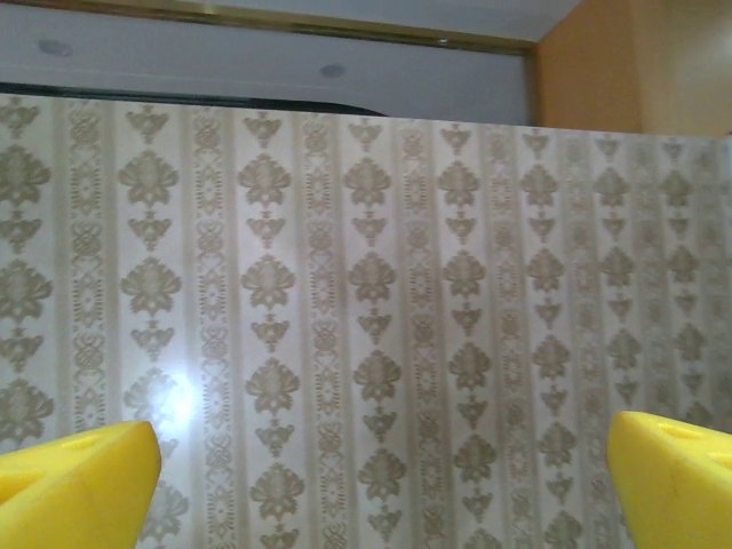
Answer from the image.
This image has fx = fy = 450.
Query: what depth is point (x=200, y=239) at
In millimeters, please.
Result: 563 mm.
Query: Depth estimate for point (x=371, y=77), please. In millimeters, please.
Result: 2255 mm.
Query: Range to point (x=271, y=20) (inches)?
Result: 80.8 in.
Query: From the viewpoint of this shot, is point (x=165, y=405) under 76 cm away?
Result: Yes.
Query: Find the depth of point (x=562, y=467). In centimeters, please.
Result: 68.2 cm.
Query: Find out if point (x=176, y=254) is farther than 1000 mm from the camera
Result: No.
